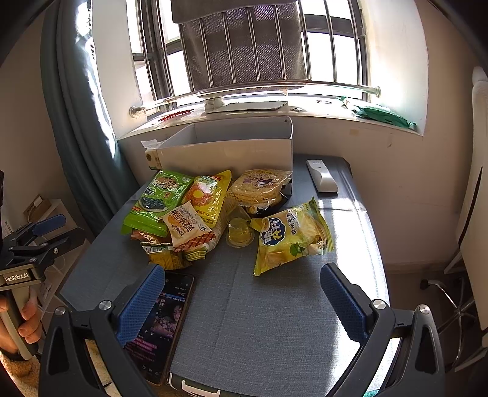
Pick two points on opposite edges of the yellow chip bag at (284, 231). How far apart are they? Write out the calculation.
Actual size ~ 6.9 cm
Opposite edges: (278, 212), (294, 260)
Size in the image = sqrt((294 - 278)**2 + (260 - 212)**2) = 51 px
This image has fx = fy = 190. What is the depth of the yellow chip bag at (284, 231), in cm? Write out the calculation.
Distance from the camera = focal length * actual size / size in the image = 190 * 6.9 / 51 = 25.7 cm
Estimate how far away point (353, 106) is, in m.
0.528
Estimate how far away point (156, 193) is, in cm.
30.5
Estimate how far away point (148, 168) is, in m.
0.715
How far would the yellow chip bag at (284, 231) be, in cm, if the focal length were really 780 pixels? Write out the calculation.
Distance from the camera = focal length * actual size / size in the image = 780 * 6.9 / 51 = 105.5 cm
